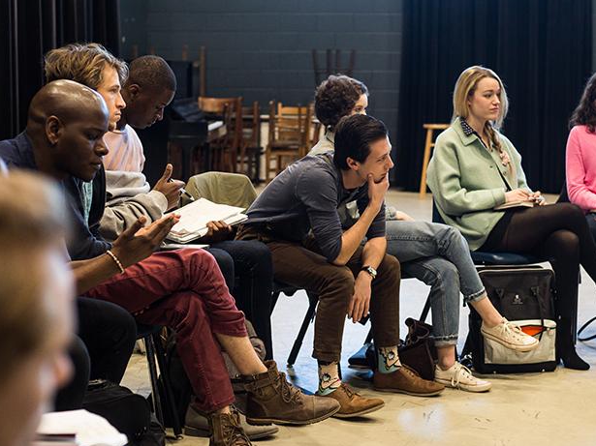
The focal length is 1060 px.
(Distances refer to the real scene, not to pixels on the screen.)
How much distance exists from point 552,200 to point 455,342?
6.32 meters

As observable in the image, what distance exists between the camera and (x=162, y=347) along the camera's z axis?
3.16 metres

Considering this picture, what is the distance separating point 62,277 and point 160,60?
2.98m

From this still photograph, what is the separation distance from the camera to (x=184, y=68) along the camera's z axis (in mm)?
9252

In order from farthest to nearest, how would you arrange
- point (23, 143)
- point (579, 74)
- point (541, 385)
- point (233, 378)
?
point (579, 74) → point (541, 385) → point (233, 378) → point (23, 143)

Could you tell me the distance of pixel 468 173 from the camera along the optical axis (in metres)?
4.06

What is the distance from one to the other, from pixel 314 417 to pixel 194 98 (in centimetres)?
677

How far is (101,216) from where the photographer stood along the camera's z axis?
3.04 meters

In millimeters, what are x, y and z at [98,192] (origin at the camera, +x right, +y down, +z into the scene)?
(-554, -86, 2986)

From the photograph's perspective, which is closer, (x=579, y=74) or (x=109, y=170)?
(x=109, y=170)

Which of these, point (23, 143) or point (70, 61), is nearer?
point (23, 143)

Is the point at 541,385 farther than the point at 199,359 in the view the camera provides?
Yes

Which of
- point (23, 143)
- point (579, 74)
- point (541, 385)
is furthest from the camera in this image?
point (579, 74)

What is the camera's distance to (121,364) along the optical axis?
2719 millimetres

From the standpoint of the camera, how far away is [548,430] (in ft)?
10.5

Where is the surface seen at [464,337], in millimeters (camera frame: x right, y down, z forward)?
(704, 483, 4457)

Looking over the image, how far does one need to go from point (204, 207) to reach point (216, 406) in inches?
37.2

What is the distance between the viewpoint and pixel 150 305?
285 cm

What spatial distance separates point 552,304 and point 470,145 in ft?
2.26

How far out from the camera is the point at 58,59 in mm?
3326

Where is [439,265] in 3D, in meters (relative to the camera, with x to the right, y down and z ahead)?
(0.50, 0.15, 3.73)

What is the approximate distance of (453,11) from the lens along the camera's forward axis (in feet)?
33.8

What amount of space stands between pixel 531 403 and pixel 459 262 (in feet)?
1.86
